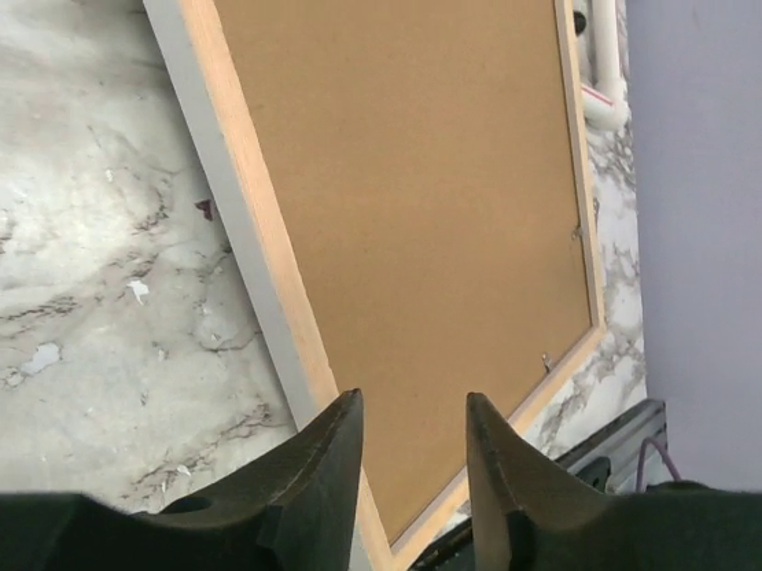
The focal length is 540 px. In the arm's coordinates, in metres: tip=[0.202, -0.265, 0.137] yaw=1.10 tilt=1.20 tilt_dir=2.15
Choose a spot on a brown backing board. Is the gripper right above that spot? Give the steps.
Brown backing board: pixel (411, 124)
Spot straight below the gripper: (185, 393)
Offset right in the image: about 0.102 m
Offset up in the image: about 0.145 m
Image right, in the arm's axes = (cos(yaw), sin(yaw)) = (cos(1.10), sin(1.10)) = (0.454, 0.891)
Image up, in the arm's axes = (-sin(yaw), cos(yaw)) = (-0.891, 0.454)
Move = offset right * image right + offset up * image up = 0.102 * (0.454, 0.891) + 0.145 * (-0.891, 0.454) = (-0.083, 0.157) m
New position = tip + move = (0.202, -0.265) + (-0.083, 0.157) = (0.119, -0.108) m
Distance to move = sqrt((-0.083)^2 + 0.157^2) = 0.178 m
Lined up (within 0.02 m)? 0.178 >= 0.02, so no
